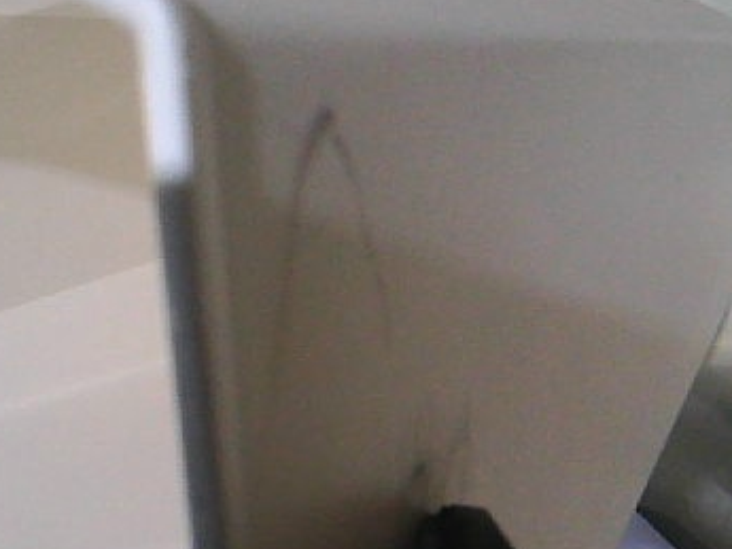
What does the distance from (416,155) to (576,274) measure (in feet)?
0.253

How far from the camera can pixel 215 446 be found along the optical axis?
0.091 metres

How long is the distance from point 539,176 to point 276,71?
0.075 meters

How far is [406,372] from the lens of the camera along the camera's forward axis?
12.5cm

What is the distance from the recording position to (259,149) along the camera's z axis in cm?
9.4

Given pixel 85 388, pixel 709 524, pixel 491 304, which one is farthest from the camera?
pixel 709 524

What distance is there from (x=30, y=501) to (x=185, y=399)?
288 mm

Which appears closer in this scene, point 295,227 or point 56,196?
point 295,227

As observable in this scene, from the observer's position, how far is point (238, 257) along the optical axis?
0.300ft

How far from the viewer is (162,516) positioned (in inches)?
14.68

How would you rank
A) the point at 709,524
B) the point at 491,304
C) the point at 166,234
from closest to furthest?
the point at 166,234
the point at 491,304
the point at 709,524

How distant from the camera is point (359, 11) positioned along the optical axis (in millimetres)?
121

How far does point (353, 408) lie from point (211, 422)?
25 millimetres

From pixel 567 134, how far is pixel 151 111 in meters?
0.108

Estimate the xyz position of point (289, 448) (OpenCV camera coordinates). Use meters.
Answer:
(-0.007, 0.017, 0.102)

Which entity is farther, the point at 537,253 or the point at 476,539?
the point at 537,253

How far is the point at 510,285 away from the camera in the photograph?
15.6cm

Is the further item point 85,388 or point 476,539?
point 85,388

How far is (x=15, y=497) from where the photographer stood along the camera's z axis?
353 mm

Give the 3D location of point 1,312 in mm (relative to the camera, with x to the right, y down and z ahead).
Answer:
(-140, 15, 401)

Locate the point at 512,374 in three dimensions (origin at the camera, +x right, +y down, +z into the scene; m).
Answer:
(0.022, 0.015, 0.160)

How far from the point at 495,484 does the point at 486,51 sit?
0.215 feet

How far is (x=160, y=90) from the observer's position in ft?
0.268
